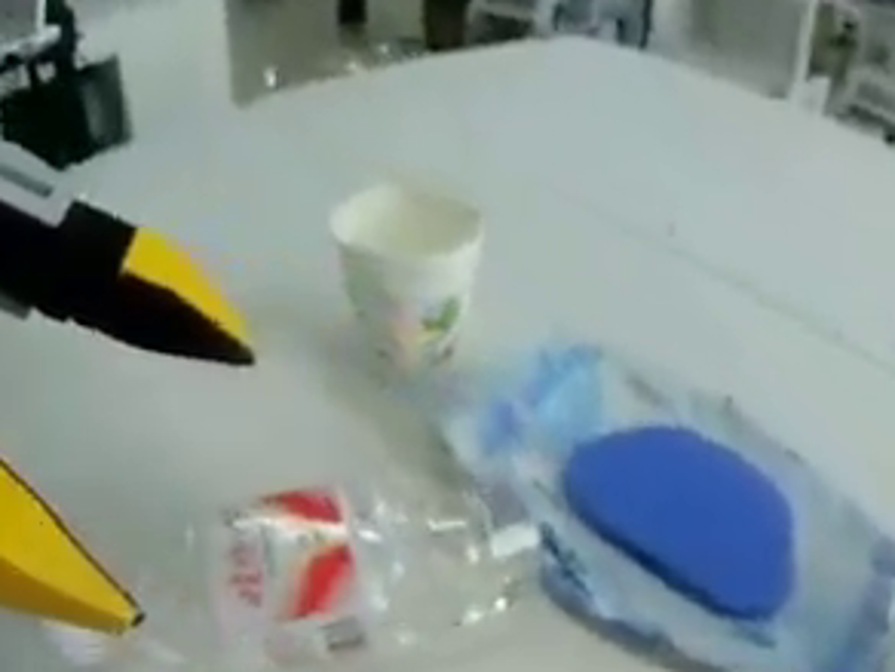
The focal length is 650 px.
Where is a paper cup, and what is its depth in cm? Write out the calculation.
Pixel: (393, 308)
Opposite edges: (341, 266), (470, 292)
Size in the image = sqrt((470 - 341)^2 + (292 - 266)^2) = 132 px
True size ≈ 6.0 cm
Depth = focal length * true size / size in the image = 650 * 6.0 / 132 = 29.5 cm
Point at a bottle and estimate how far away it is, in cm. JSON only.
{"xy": [320, 575], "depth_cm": 19.1}
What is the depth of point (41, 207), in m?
0.14
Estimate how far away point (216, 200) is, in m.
0.48
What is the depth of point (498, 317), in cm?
37.6
